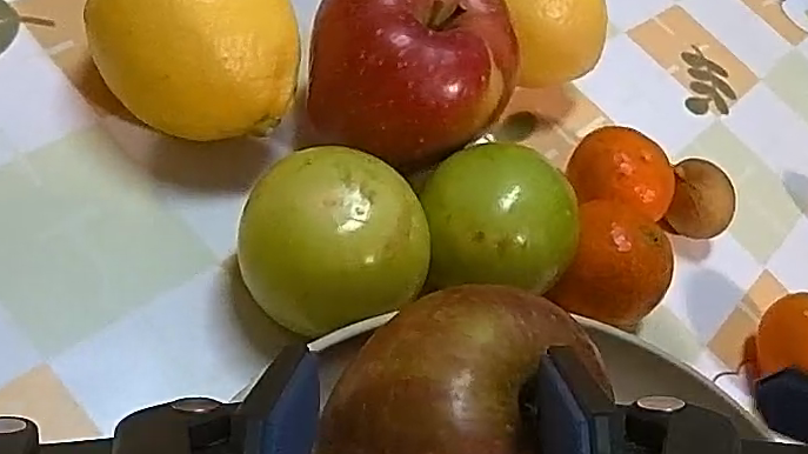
Pretend the robot grabs the green apple at column 331, row 233 and brings it to the large lemon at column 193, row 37. Does the gripper carry it left or right in the frame?

Left

Based on the photo, is the green apple at column 331, row 233 narrow enough to grip with fingers that open to 25 millimetres? True or false?

False

Which way, left or right, should the red apple at column 415, row 41 be dragged across the image to reach the large lemon?

Left

To be placed on the green apple at column 331, row 233, does the red apple at column 415, row 41 have to go down or up in the frame?

Down

Image-space vertical direction of the large lemon relative to the green apple at column 331, row 233: up or down?

Up

